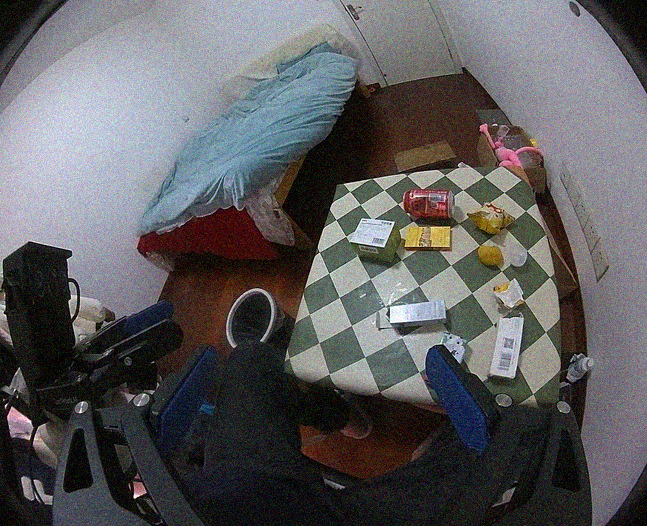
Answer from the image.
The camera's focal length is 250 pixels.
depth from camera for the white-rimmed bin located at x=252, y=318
About 107.5 cm from the camera.
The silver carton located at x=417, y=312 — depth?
The camera is 43.2 cm from the silver carton located at x=417, y=312.
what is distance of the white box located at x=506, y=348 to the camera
Close to 31.7 cm.
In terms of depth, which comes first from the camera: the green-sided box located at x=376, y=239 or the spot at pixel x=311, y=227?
The green-sided box located at x=376, y=239 is nearer the lens.
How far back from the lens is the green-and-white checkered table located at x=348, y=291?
I'd say 55.3 cm.
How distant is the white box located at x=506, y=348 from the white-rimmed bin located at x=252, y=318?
Approximately 98.4 cm.
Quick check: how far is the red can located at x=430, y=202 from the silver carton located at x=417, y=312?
About 23.8 cm apart.
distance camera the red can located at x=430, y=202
Close to 49.3 cm.
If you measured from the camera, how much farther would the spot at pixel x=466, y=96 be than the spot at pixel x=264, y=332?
37.8 cm behind.
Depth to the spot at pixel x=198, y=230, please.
Roughly 132.6 cm.
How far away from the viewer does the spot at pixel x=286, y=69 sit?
It's about 190.4 cm away.
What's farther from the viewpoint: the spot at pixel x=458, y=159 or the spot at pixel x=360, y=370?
The spot at pixel x=458, y=159 is more distant.
